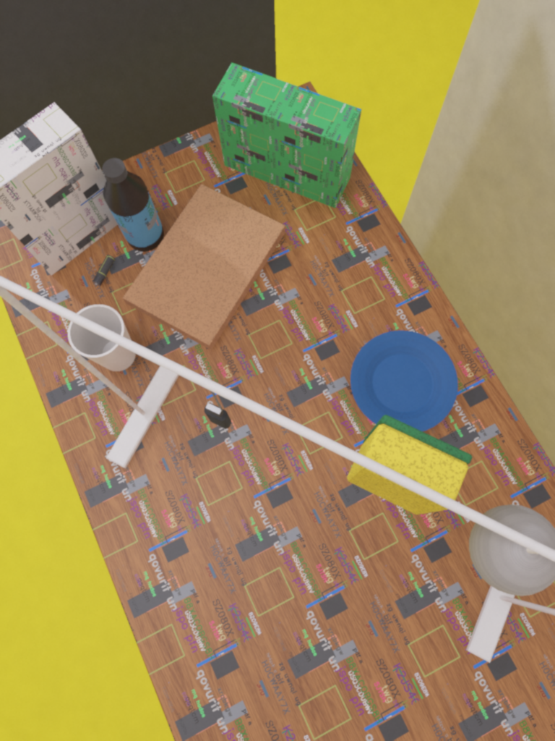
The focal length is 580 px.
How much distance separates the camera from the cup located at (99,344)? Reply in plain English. In camera coordinates, the cup located at (99,344) has a depth of 33.8 inches.
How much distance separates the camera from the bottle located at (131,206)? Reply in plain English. In camera coordinates, the bottle located at (131,206) has a depth of 31.7 inches.
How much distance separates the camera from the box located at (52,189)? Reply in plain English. In camera coordinates, the box located at (52,189) has a depth of 30.6 inches.
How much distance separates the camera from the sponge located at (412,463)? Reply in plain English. In camera coordinates, the sponge located at (412,463) has a depth of 13.9 inches.
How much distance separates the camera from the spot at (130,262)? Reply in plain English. In camera coordinates, the spot at (130,262) has a depth of 36.1 inches.
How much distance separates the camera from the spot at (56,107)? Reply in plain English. In camera coordinates, the spot at (56,107) has a depth of 29.3 inches.
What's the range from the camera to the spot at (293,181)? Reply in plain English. The range from the camera to the spot at (293,181) is 36.1 inches.
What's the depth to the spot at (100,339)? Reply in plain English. The camera is separated from the spot at (100,339) by 33.6 inches.
